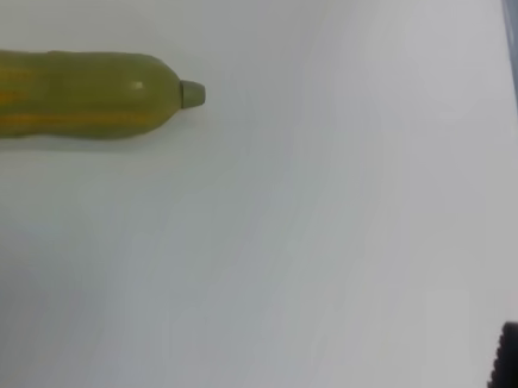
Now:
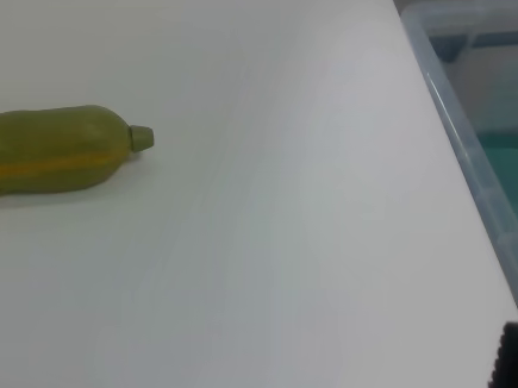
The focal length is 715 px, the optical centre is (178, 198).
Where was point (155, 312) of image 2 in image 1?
[183, 289]
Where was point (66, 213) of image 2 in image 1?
[102, 165]
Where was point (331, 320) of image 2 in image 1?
[359, 321]
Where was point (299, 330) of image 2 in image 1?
[325, 327]
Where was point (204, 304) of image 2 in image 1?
[233, 286]
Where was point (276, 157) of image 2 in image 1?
[332, 124]
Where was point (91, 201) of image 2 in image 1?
[129, 154]
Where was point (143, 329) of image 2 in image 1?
[169, 306]
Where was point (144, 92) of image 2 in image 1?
[199, 23]
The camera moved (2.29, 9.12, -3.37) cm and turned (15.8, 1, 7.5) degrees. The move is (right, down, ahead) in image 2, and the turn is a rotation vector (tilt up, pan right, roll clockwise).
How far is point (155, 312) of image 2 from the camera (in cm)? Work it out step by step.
In image 1: (183, 289)
Lens distortion: small
With the camera's turn undone = (183, 289) rotated by (-15.8, -1, -7.5) degrees = (197, 501)
Parallax in y = 501 - 312 = 189 px
Pixels from centre = 501 - 198 = 303 px
Depth = (focal length · move down - pixels from centre · move ahead) / parallax = (715 · 9.12 - 303 · (-3.37)) / 189 = (6520.8 - (-1021.11)) / 189 = 7541.91 / 189 = 39.9 cm
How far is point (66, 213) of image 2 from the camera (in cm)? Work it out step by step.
In image 1: (102, 165)
Lens distortion: small
With the camera's turn undone = (102, 165) rotated by (-15.8, -1, -7.5) degrees = (96, 376)
Parallax in y = 376 - 213 = 163 px
Pixels from centre = 376 - 198 = 178 px
Depth = (focal length · move down - pixels from centre · move ahead) / parallax = (715 · 9.12 - 178 · (-3.37)) / 163 = (6520.8 - (-599.86)) / 163 = 7120.66 / 163 = 43.7 cm
